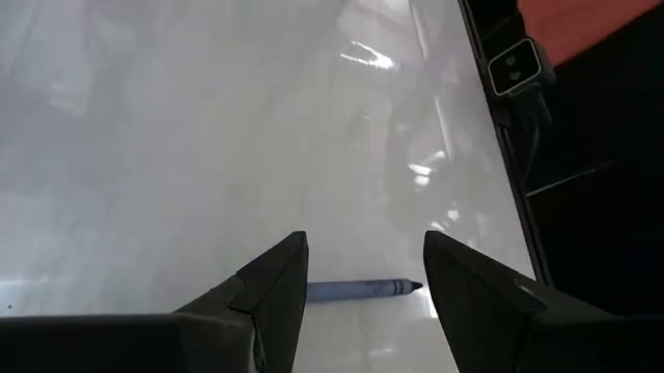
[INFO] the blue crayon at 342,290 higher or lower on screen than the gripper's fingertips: lower
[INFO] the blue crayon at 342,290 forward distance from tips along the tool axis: 1.9 inches
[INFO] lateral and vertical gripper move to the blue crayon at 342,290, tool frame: 0.2 inches left; 2.1 inches down
